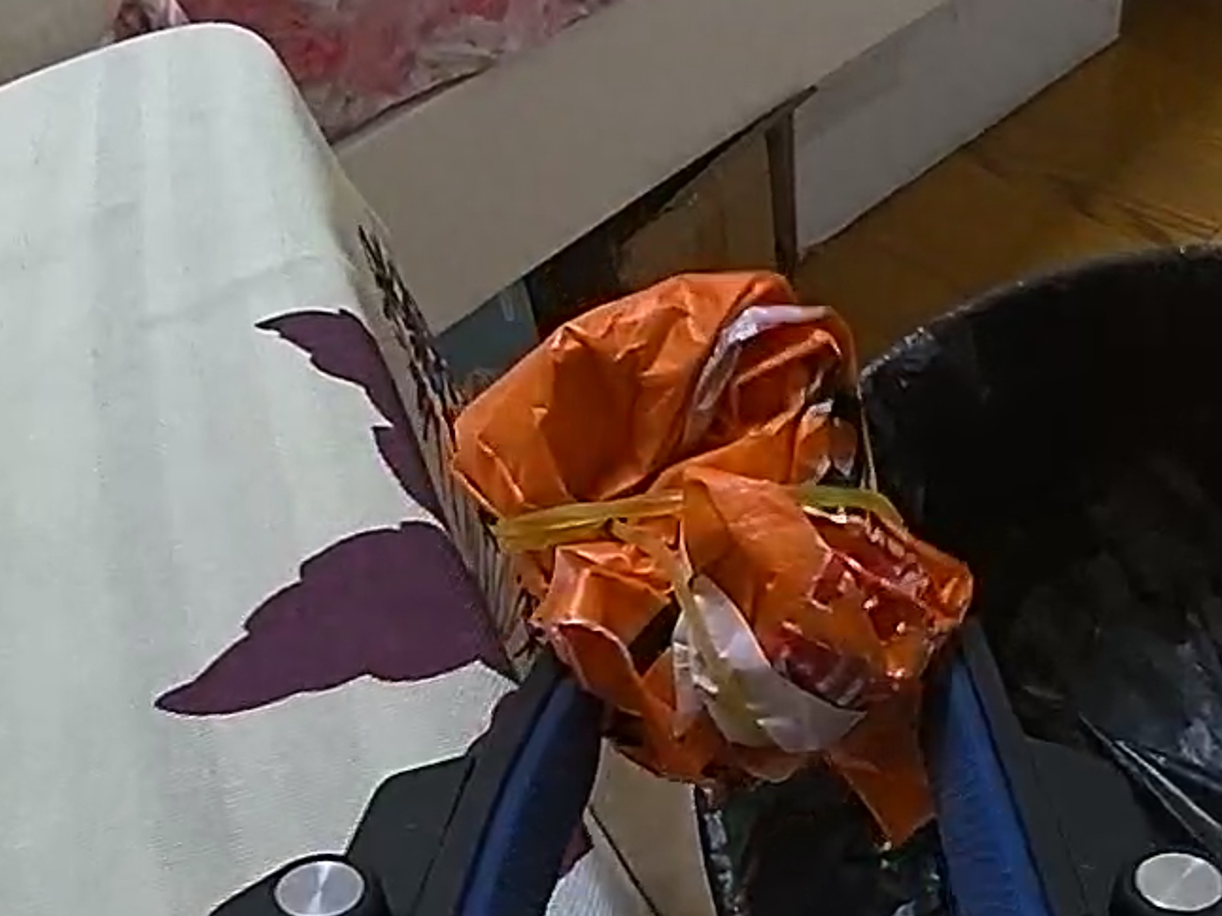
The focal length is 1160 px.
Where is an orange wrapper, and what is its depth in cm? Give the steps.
Location: (671, 454)
Endpoints: (569, 669), (883, 502)
Apparent span = √((883 - 569)² + (669 - 502)²) = 356 px
Actual span ≈ 3.4 cm
Distance from the camera = focal length · actual span / apparent span = 1160 · 3.4 / 356 = 11.1 cm
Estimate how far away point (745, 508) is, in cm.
10.6
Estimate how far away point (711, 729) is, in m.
0.106
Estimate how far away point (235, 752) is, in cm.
14.2
